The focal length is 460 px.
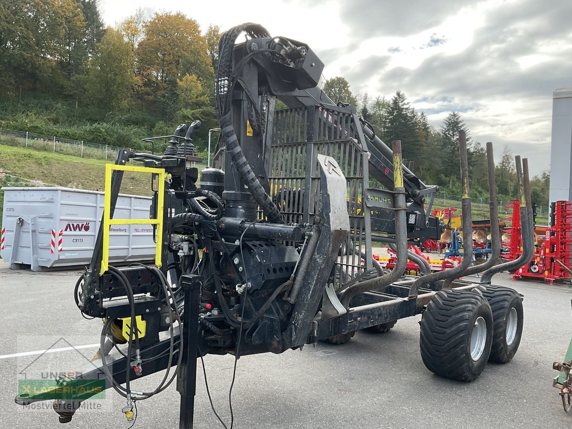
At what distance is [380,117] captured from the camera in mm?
69812

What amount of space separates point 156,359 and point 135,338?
25 cm

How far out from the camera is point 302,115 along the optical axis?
15.8 feet

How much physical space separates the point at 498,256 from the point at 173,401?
430 centimetres

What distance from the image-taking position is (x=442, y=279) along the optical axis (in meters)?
5.85

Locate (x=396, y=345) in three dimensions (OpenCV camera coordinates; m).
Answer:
(1.55, 1.85, 6.50)

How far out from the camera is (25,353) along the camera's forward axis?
5.46m

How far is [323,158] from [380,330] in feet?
14.1

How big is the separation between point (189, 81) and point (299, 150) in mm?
55126

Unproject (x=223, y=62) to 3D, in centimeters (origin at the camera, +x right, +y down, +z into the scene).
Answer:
(-56, -138, 419)

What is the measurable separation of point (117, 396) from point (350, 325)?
7.55ft

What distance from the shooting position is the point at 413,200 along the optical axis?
6.22 metres

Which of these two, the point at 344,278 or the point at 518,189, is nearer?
the point at 344,278

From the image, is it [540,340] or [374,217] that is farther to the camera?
[540,340]

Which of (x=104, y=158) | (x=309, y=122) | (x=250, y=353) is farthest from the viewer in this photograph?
(x=104, y=158)

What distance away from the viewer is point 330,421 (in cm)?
399

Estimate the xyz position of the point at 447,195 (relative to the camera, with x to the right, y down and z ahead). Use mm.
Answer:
(15257, -1780, 43750)

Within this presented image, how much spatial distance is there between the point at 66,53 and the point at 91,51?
10.9 feet

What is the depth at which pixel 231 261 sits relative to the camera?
12.9 ft

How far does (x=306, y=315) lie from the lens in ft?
12.2

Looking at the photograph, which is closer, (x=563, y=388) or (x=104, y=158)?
(x=563, y=388)

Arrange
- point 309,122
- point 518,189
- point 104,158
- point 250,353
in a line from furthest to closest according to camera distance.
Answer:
point 104,158 > point 518,189 > point 309,122 > point 250,353

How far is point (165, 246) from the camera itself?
358 cm
